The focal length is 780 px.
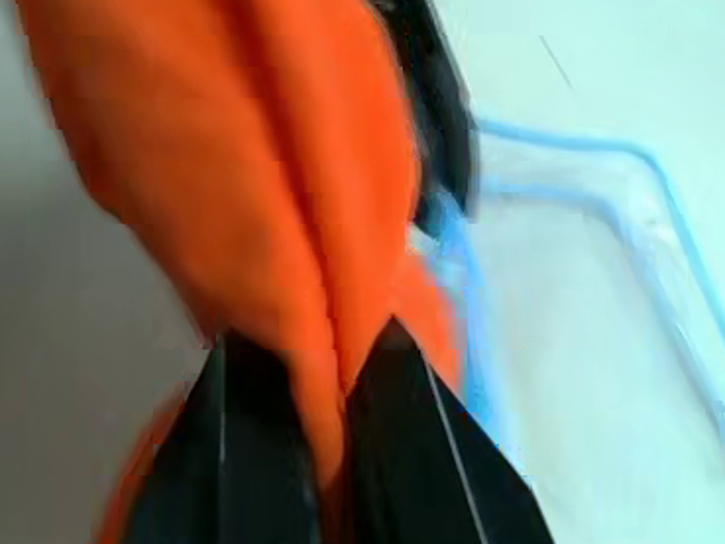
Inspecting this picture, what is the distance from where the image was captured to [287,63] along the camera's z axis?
0.074m

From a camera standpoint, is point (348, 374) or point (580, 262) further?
point (580, 262)

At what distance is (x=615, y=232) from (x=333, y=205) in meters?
0.309

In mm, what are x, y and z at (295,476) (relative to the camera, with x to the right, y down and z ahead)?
(-5, 16, 62)

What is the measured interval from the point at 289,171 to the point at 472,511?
34 millimetres

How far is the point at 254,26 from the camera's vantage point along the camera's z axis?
75 millimetres

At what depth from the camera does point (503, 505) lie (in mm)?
66

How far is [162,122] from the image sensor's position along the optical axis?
7.2cm

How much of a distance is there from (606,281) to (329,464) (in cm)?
29.0

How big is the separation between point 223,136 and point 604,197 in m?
0.322

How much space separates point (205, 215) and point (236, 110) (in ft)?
0.035

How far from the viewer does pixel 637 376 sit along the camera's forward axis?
31.9 centimetres

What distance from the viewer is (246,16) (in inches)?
2.99

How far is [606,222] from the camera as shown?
1.177 feet

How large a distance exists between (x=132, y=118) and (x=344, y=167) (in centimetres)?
2.1

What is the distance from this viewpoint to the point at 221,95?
73 millimetres

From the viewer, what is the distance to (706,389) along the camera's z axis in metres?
0.334

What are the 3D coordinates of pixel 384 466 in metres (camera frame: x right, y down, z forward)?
(0.002, 0.016, 0.064)

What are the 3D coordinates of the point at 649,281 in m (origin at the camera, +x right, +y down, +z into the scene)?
(0.123, 0.004, 0.354)

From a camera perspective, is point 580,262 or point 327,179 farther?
point 580,262
